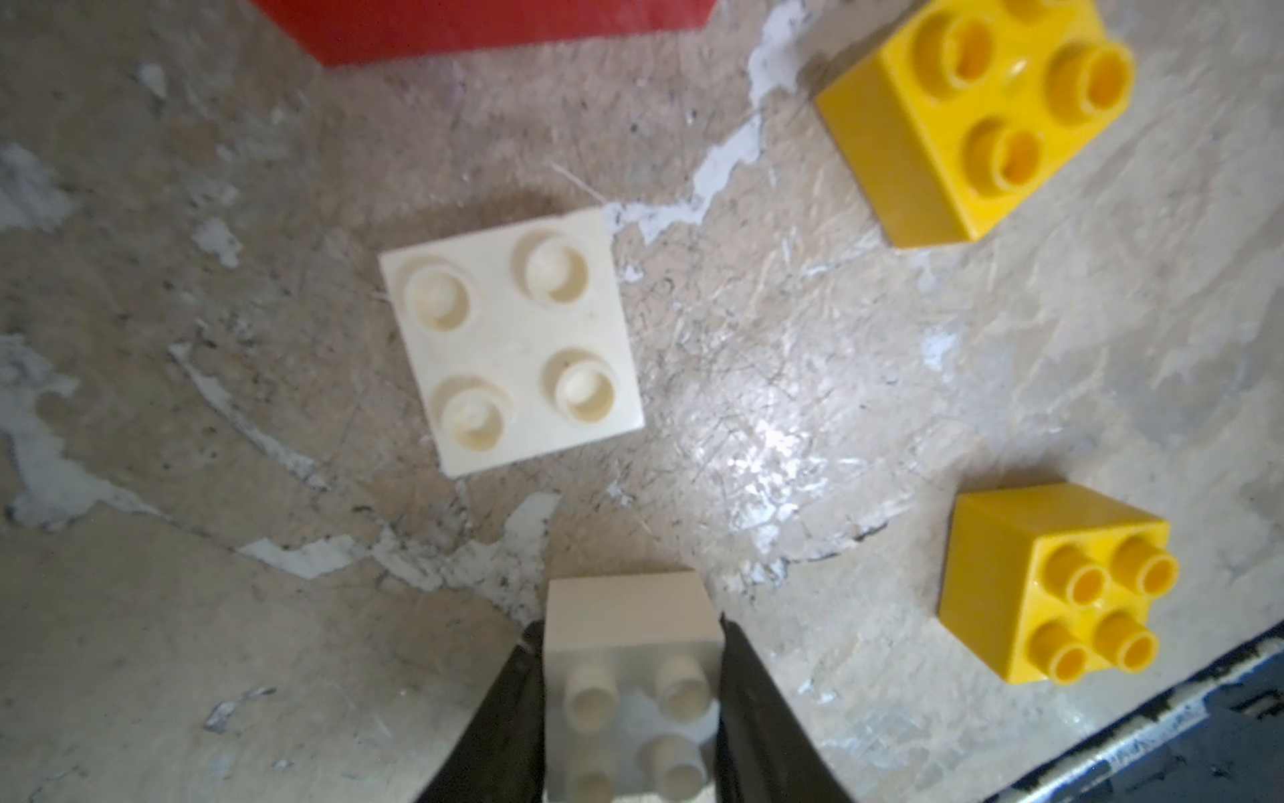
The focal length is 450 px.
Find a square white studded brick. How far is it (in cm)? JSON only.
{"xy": [505, 299], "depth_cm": 6.5}
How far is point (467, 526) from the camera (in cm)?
9.0
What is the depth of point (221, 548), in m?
0.09
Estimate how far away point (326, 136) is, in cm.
7.4
